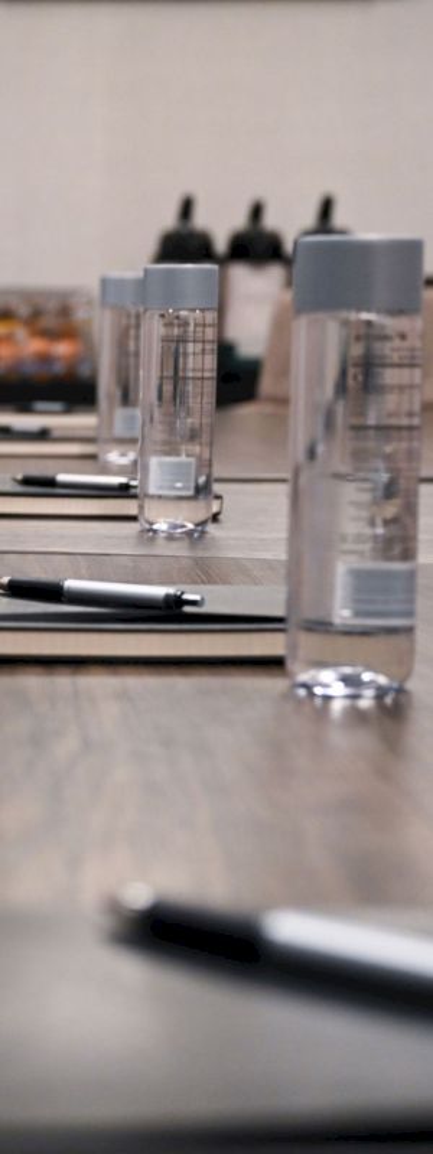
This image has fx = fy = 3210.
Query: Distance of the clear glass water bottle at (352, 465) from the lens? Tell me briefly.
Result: Estimated at 1.52 m.
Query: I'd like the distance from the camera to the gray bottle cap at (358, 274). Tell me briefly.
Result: 1.47 m or so.
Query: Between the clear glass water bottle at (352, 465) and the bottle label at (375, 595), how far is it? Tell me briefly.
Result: approx 0.06 m
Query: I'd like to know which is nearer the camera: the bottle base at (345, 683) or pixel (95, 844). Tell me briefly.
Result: I'd say pixel (95, 844).
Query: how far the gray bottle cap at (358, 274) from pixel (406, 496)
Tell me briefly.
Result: Approximately 0.12 m.
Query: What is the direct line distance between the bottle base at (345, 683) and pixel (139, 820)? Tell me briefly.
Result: About 0.28 m.
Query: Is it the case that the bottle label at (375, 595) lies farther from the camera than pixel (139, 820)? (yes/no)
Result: yes
